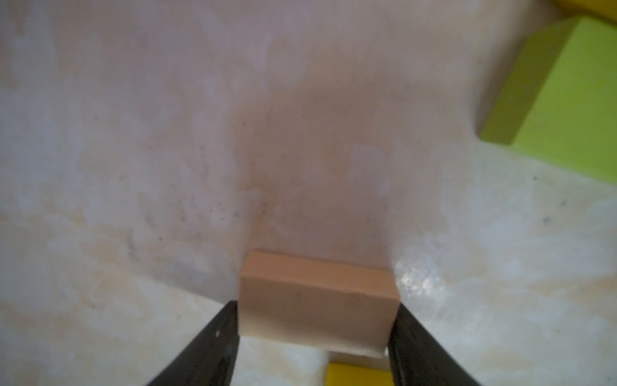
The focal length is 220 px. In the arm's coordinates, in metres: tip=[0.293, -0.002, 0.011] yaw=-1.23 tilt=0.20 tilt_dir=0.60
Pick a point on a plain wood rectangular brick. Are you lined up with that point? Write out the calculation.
Plain wood rectangular brick: pixel (316, 287)
Going straight down, the gripper lands at: (312, 313)
Gap right in the image ≈ 0.002 m
Gap up in the image ≈ 0.021 m
Image right, in the arm's axes = (cos(yaw), sin(yaw)) = (cos(-1.23), sin(-1.23)) = (0.334, -0.942)
Image up, in the arm's axes = (-sin(yaw), cos(yaw)) = (0.942, 0.334)
Move = gap right × image right + gap up × image up = 0.002 × (0.334, -0.942) + 0.021 × (0.942, 0.334) = (0.020, 0.005) m
New position = tip + move = (0.293, -0.002) + (0.020, 0.005) = (0.313, 0.003) m
Length of the move = √(0.020² + 0.005²) = 0.021 m
Lined up (within 0.02 m)? 0.021 ≥ 0.02, so no
